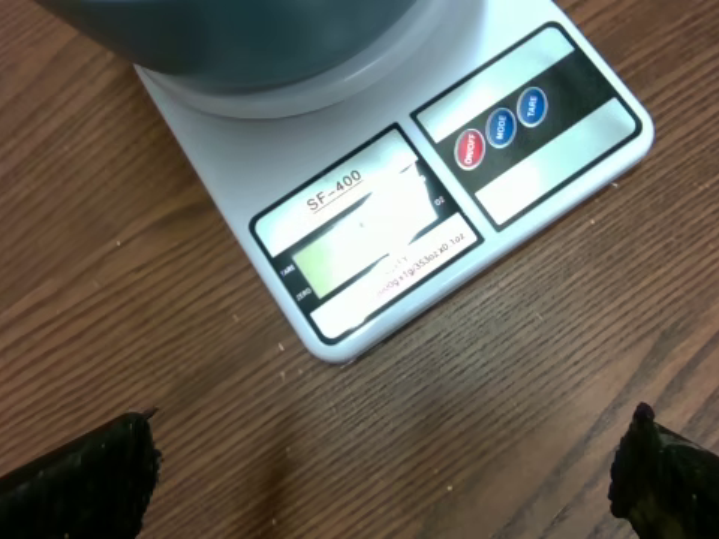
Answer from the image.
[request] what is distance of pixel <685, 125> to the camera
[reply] About 18.3 cm from the camera.
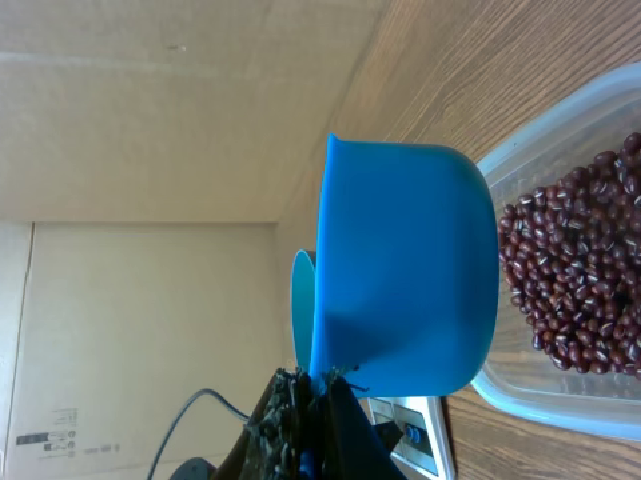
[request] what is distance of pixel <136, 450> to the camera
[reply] About 106.3 cm from the camera.
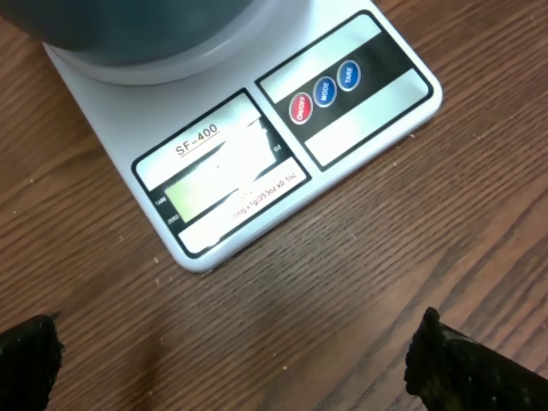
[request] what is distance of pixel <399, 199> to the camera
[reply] About 18.7 cm from the camera.
